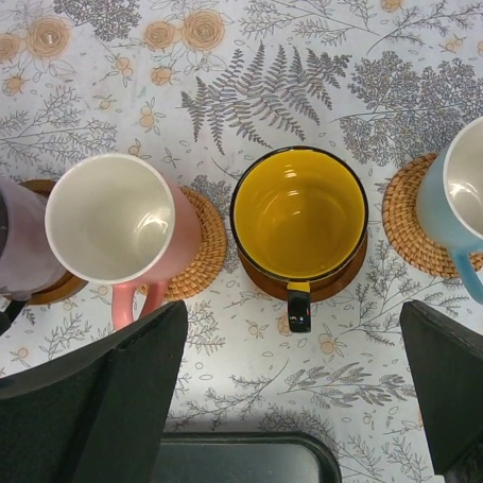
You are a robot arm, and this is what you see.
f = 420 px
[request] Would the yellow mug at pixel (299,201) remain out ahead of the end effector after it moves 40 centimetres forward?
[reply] No.
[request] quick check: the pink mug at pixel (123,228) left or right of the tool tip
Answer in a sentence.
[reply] Relative to the end effector, the pink mug at pixel (123,228) falls on the left.
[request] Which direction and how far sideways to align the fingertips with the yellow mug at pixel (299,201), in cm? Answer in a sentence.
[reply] Compared with the fingertips, the yellow mug at pixel (299,201) sits off to the side by 0.3 centimetres right.
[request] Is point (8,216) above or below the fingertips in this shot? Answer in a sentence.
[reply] Point (8,216) appears above the fingertips in the shot.
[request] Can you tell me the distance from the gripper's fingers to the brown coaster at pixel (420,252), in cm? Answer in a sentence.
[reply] The separation between the fingertips and the brown coaster at pixel (420,252) measures 22.6 centimetres.
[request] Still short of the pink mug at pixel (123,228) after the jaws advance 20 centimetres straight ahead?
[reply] No.
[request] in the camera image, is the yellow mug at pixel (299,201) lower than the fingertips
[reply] No.
